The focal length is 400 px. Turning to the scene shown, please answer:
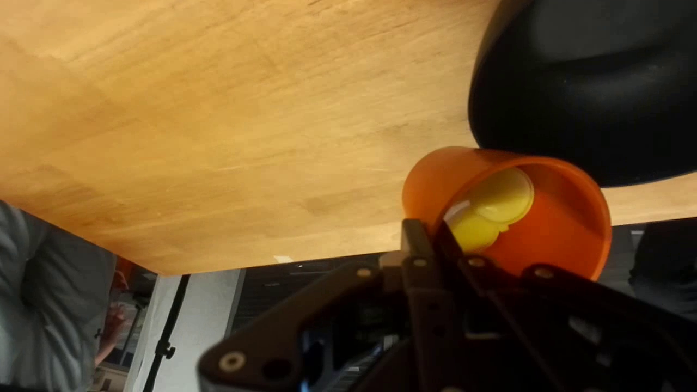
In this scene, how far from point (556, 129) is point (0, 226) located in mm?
844

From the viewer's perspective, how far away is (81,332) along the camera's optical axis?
32.94 inches

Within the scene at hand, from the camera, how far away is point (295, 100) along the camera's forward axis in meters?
0.310

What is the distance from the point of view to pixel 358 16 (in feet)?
0.802

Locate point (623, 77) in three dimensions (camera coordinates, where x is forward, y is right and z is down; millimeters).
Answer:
(245, 167, -74)

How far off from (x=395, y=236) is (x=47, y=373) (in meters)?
0.759

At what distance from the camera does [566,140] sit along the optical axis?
26.1 centimetres

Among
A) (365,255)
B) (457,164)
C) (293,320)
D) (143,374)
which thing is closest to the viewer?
(293,320)

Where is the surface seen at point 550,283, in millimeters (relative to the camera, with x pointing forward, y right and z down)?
(116, 58, 25)

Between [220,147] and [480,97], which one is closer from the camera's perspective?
[480,97]

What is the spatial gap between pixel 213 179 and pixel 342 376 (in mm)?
340

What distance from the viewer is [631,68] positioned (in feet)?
0.790

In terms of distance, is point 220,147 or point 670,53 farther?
point 220,147

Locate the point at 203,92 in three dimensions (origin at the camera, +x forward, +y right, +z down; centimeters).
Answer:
(31.2, -11.4, -8.2)

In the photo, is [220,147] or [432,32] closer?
[432,32]

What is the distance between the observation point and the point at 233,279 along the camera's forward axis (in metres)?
1.839

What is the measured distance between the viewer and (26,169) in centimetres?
43.1

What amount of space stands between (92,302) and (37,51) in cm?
74.9

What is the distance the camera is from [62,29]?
271 mm

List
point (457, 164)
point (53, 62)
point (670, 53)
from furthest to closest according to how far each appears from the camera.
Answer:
point (53, 62)
point (670, 53)
point (457, 164)

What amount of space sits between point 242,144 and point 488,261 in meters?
0.283

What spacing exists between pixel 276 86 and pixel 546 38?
183 mm

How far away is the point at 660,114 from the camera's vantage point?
0.237m
